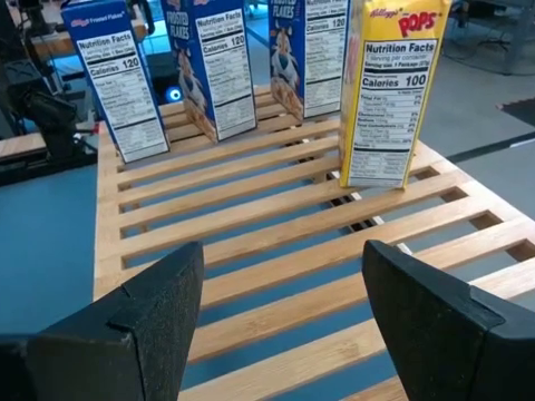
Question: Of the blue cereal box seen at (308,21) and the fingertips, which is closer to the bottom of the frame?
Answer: The fingertips are nearer the bottom of the frame than the blue cereal box seen at (308,21).

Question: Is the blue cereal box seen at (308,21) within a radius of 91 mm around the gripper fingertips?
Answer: no

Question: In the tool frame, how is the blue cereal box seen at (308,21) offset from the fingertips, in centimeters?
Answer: Using the gripper's own axes, the move from the fingertips to the blue cereal box seen at (308,21) is 2.8 cm right, 8.6 cm up and 20.9 cm forward.

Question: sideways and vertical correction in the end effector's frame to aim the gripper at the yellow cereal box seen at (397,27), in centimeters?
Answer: The alignment correction needed for the yellow cereal box seen at (397,27) in the gripper frame is 5.7 cm right and 7.3 cm up.

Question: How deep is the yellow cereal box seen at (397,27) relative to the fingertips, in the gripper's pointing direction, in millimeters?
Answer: 95 mm more.

